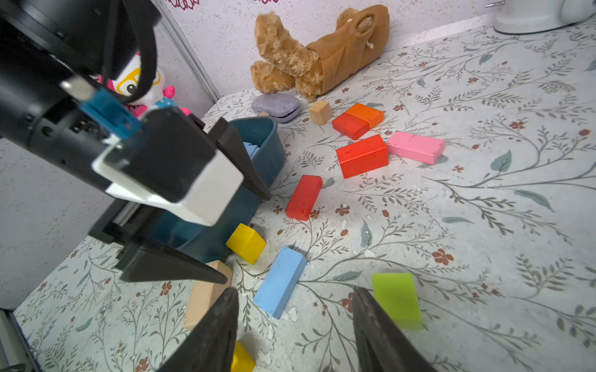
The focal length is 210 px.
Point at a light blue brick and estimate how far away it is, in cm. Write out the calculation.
Location: (276, 290)
Endpoints: (267, 274), (293, 288)
Size in pixels = √((293 − 267)² + (288 − 274)²) = 30 px
True size ≈ 3.0 cm
Distance = focal length × true size ÷ size in pixels = 210 × 3.0 ÷ 30 = 21.0 cm
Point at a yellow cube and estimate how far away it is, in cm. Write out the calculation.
Location: (245, 242)
Endpoints: (233, 233), (260, 253)
Size in pixels = √((260 − 233)² + (253 − 233)²) = 34 px
True size ≈ 4.1 cm
Distance = focal length × true size ÷ size in pixels = 210 × 4.1 ÷ 34 = 25.3 cm
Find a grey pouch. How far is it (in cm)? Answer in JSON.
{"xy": [280, 105], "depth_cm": 43.3}
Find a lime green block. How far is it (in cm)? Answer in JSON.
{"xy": [394, 287], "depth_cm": 15.7}
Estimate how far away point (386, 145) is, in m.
0.257
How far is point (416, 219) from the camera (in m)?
0.214
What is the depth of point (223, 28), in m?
0.629
